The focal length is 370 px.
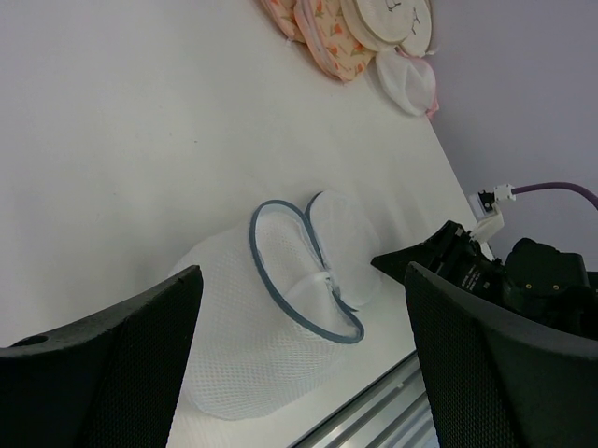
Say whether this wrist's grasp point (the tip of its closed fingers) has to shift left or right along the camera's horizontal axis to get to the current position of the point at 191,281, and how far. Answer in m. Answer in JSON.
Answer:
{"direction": "left", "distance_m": 0.040}

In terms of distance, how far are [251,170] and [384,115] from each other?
348 millimetres

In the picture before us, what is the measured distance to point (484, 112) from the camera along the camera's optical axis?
78.1 centimetres

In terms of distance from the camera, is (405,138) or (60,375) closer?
(60,375)

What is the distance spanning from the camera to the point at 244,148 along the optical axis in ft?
1.53

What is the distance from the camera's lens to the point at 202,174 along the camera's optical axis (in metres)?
0.42

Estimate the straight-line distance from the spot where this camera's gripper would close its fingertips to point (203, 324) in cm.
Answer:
16.6

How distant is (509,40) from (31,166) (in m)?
0.83

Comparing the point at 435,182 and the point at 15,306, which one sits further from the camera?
the point at 435,182

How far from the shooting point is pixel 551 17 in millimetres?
665

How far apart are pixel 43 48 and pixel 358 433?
53.1cm

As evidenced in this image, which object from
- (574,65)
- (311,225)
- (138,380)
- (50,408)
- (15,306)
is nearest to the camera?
(50,408)

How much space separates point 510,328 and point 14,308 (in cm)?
33.7

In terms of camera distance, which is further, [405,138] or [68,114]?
[405,138]

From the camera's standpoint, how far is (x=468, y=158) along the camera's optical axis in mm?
825

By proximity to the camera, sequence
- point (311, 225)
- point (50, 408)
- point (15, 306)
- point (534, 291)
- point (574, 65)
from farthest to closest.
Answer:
point (574, 65) → point (311, 225) → point (534, 291) → point (15, 306) → point (50, 408)

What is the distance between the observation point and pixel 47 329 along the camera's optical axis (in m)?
0.29

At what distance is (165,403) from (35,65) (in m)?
0.39

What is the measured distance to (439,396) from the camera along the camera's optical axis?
0.360 ft

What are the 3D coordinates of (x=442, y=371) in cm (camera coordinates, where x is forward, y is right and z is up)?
(10.8, 4.1, -4.3)

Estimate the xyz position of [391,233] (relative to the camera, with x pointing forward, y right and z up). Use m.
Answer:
(0.582, 0.138, -0.013)

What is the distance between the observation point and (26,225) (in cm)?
30.2

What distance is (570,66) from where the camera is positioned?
65.8 cm

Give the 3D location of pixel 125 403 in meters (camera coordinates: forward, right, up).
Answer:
(0.086, -0.043, -0.043)

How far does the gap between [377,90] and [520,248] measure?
1.497 feet

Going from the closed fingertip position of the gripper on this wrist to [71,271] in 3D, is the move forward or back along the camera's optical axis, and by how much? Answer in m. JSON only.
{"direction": "forward", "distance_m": 0.161}

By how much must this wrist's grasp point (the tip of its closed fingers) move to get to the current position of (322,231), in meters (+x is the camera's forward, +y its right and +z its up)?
(0.344, 0.027, 0.010)
